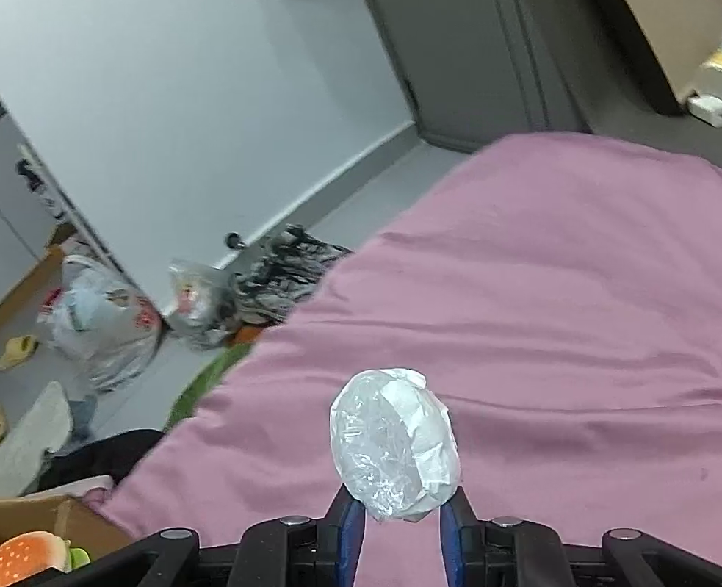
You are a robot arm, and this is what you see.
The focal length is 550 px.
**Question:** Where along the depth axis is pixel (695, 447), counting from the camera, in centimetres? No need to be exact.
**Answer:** about 24 centimetres

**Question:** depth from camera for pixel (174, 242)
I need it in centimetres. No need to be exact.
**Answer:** about 130 centimetres

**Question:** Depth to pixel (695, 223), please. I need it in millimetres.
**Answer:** about 340 millimetres

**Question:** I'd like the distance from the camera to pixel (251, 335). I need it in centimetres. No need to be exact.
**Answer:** about 123 centimetres

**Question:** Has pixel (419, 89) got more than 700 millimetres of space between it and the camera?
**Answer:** yes

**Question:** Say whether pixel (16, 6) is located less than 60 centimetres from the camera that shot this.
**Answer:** no

